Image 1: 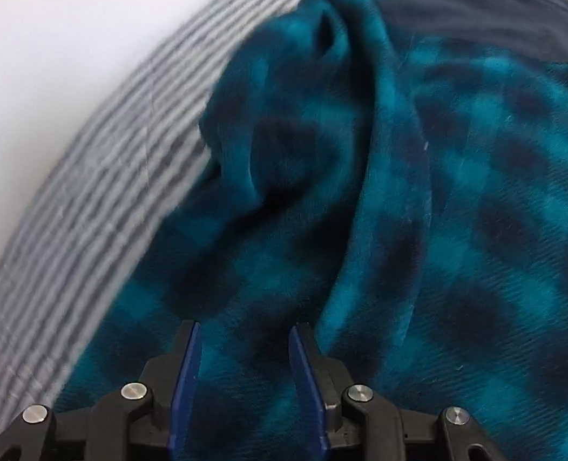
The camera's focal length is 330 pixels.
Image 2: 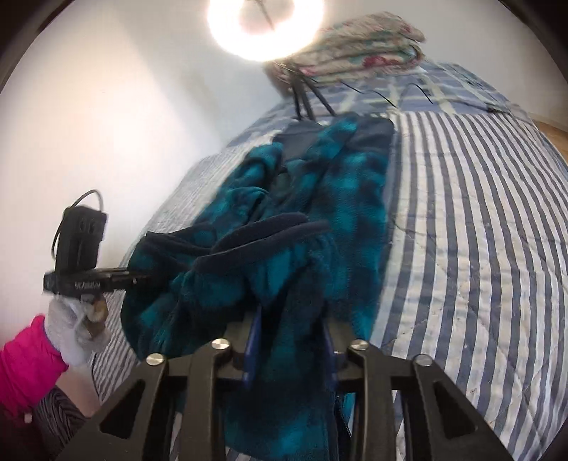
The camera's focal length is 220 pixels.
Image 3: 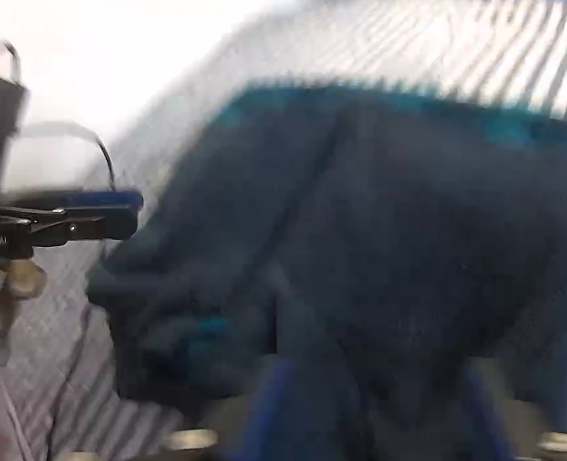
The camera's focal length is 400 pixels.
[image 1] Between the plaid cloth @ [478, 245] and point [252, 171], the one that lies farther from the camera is point [252, 171].
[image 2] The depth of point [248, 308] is 107 mm.
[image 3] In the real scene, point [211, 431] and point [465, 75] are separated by 378 mm, point to point.
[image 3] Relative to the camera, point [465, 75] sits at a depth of 344 mm.
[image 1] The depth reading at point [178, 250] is 174 mm.
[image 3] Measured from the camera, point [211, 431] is 82 mm away.
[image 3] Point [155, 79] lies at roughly 628 mm from the camera.
